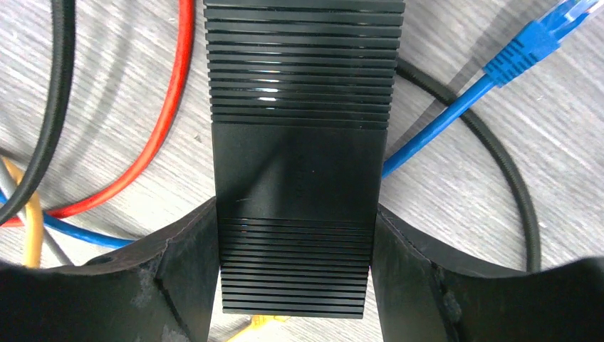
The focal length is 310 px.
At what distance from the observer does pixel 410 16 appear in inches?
4.99

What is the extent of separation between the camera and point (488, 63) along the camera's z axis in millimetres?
119

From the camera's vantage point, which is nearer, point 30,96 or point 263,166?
point 263,166

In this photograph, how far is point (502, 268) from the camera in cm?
7.2

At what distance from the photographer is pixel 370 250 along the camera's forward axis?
5.10 inches

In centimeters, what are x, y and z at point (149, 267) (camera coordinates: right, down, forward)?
(-3.5, 2.2, 7.0)

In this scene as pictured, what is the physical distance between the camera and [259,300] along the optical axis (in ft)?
0.45

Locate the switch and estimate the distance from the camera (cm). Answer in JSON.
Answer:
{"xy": [299, 157], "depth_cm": 11.7}

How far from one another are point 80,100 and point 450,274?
0.18 m

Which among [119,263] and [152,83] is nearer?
[119,263]

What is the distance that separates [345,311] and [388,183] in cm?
6.4

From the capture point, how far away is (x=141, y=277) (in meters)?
0.07

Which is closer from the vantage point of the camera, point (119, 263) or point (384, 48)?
point (119, 263)

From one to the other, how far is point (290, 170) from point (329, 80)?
0.04 meters

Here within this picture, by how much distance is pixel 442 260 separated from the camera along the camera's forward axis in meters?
0.08

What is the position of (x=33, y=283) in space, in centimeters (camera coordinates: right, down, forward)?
(-3.8, 1.5, 4.2)

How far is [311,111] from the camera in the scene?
11.0 cm

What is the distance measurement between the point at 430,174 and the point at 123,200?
0.17 m
